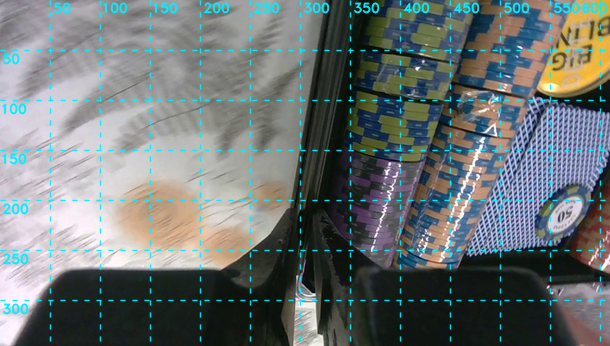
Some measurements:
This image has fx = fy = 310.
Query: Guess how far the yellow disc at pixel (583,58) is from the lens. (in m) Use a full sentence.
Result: From where the picture was taken, the yellow disc at pixel (583,58) is about 0.154 m away.
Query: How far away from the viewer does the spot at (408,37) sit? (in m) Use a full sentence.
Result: Seen from the camera, the spot at (408,37) lies at a depth of 0.114 m.
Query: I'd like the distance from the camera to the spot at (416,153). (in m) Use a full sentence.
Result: From the viewpoint of this photo, the spot at (416,153) is 0.133 m away.
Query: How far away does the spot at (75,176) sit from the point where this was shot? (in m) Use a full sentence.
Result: The depth of the spot at (75,176) is 0.141 m.
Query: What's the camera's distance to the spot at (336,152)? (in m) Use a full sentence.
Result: The spot at (336,152) appears at a camera distance of 0.141 m.
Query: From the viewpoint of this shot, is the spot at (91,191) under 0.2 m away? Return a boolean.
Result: true
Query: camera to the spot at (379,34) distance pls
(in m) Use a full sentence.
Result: The camera is separated from the spot at (379,34) by 0.117 m.
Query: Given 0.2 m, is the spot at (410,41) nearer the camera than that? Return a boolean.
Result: true
